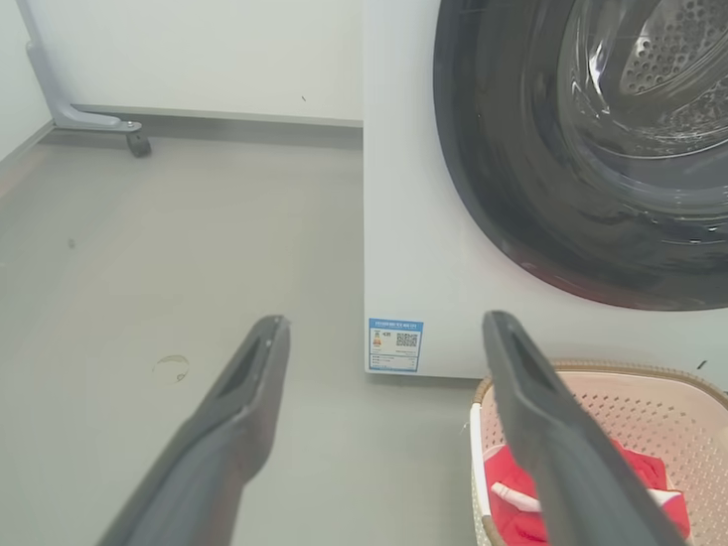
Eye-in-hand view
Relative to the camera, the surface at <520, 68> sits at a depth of 36.5cm.
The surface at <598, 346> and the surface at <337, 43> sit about 81.1cm from each other.
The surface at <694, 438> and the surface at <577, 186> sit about 34.9cm from each other.
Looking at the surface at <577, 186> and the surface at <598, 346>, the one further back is the surface at <598, 346>.
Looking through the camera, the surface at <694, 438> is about 53.2cm away.
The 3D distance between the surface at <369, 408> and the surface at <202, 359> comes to 26.8cm.
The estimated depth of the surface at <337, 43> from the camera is 104.8cm.
